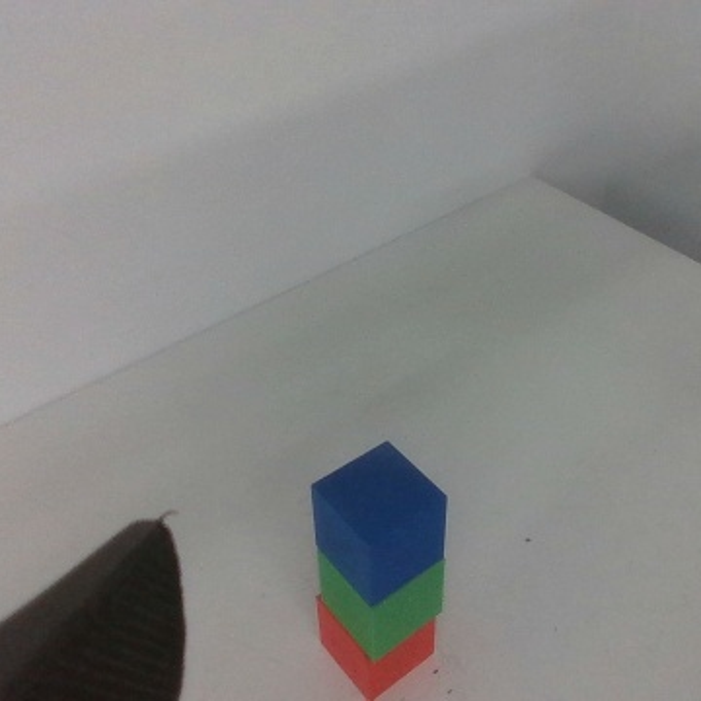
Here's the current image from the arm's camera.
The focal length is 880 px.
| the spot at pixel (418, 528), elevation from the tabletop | 142 millimetres |
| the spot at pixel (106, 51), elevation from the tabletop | 249 millimetres |
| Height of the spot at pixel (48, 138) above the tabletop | 205 millimetres |
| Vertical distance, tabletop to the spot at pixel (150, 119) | 194 millimetres |
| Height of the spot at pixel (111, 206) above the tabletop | 140 millimetres |
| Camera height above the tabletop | 504 millimetres |
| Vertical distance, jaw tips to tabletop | 402 millimetres |
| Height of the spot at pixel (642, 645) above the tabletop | 0 millimetres |
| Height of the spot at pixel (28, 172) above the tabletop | 187 millimetres |
